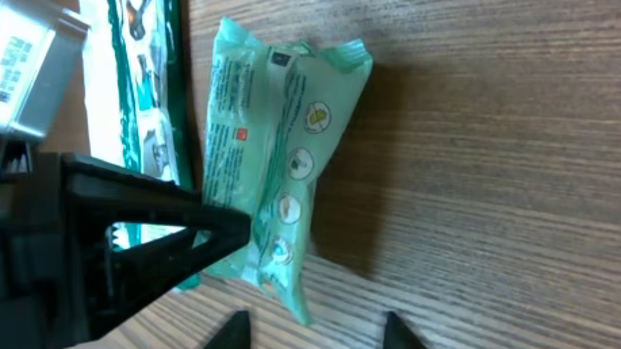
Query: From the camera, how far is the surface at (510, 60)?
Result: 6.1 inches
Query: How much distance separates the camera from the surface at (536, 346)?
Result: 6.4 inches
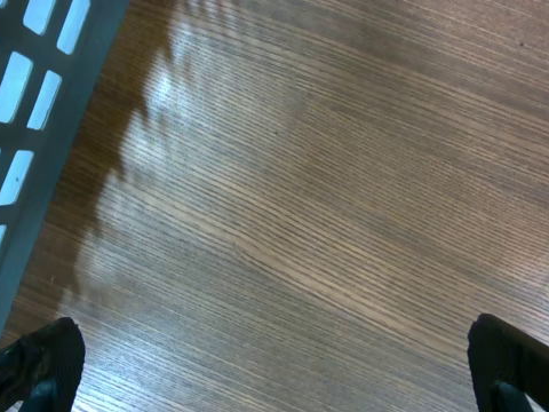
Query: From the camera, how far is the surface at (97, 160)?
Result: 8.6 inches
Query: How much distance separates the camera from the surface at (95, 155)?
Result: 8.6 inches
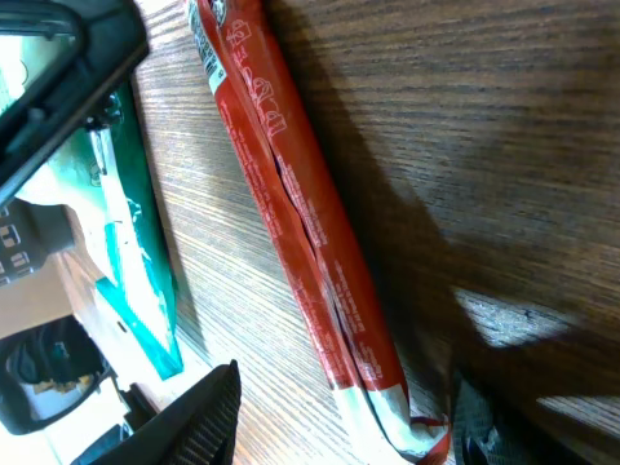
Query: From the camera, how far is the surface at (221, 235)?
Result: 6.6 inches
Query: How much distance separates the camera from the surface at (56, 420)?
Result: 62.2 inches
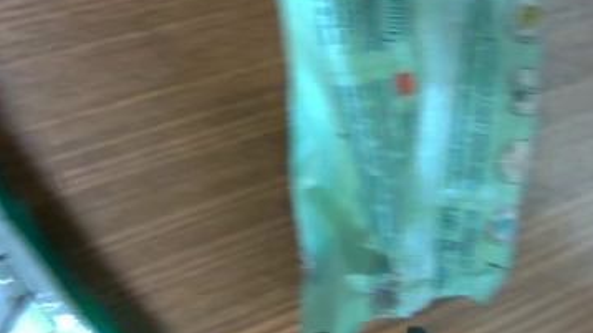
Query: From the camera, how far is the surface at (487, 2)?
Result: 4.7 inches
Query: How much distance separates the camera from the surface at (560, 65)?
Result: 6.7 inches
